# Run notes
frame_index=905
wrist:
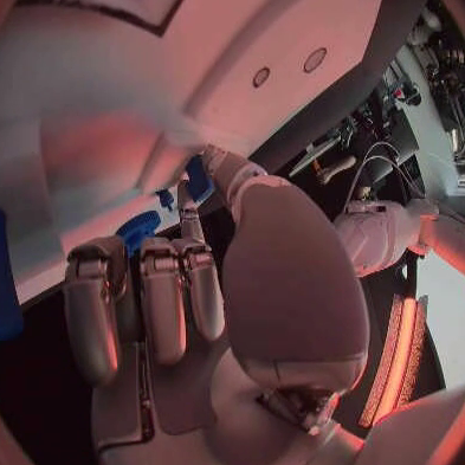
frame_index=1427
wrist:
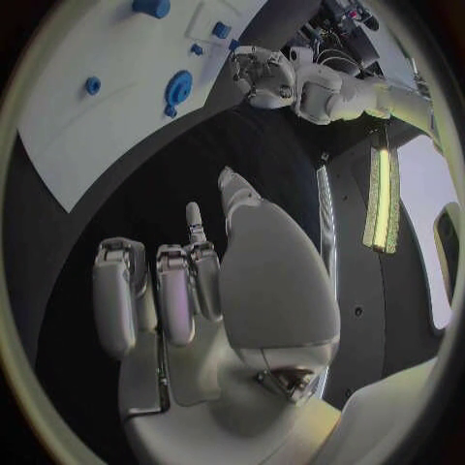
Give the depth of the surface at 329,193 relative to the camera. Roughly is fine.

roughly 1812 mm

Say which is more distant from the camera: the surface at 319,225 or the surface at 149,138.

the surface at 319,225

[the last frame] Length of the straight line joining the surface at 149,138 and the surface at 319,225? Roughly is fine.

roughly 2118 mm

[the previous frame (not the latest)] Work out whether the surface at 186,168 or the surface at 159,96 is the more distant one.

the surface at 186,168

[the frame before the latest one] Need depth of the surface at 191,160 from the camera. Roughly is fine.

roughly 120 mm

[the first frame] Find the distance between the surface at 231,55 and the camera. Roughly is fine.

roughly 59 mm

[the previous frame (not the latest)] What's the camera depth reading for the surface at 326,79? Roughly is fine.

roughly 122 mm

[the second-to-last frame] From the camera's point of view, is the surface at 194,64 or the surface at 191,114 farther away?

the surface at 191,114

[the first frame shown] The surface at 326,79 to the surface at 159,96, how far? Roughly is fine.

roughly 168 mm

